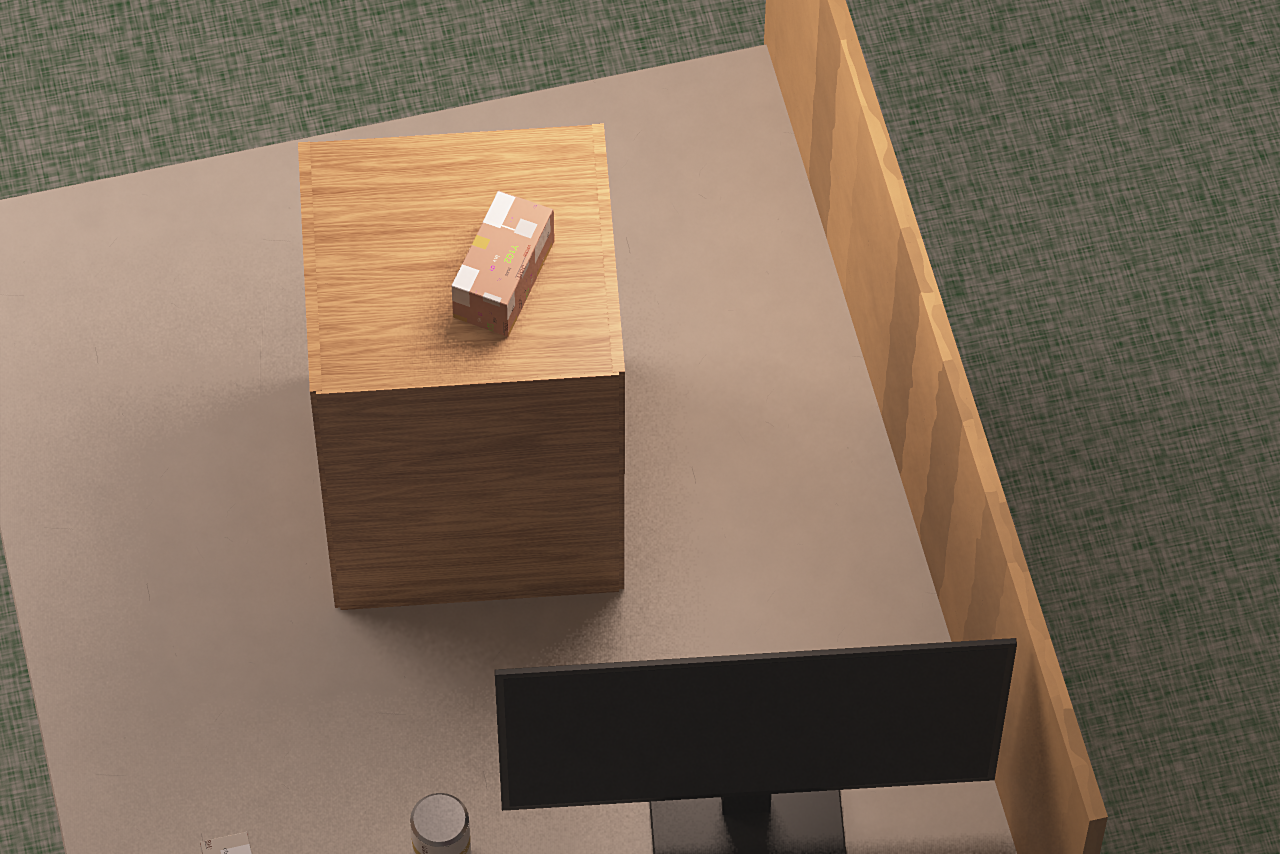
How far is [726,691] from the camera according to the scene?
5076 mm

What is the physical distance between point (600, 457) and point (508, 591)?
331 millimetres

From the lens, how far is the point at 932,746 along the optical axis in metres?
5.24

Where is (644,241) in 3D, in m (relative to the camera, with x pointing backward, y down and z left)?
(-5.768, -0.228, -0.006)

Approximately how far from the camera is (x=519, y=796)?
5275mm

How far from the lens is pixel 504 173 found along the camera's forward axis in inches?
205.01

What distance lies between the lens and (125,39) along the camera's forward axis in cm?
695.5

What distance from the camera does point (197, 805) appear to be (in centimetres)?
539.6

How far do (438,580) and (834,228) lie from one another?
2.202 ft

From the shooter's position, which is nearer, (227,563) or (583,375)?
(583,375)

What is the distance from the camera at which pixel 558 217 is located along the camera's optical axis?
518.0 centimetres

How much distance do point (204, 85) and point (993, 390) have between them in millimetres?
1254

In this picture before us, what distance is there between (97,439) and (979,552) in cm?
111.6

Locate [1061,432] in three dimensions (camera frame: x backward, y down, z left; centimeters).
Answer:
(-663.6, 0.8, -59.6)

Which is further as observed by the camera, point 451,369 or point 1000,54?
point 1000,54

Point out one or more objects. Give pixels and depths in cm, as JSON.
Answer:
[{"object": "box", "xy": [503, 263], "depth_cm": 507.0}]

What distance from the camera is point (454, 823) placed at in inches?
206.80
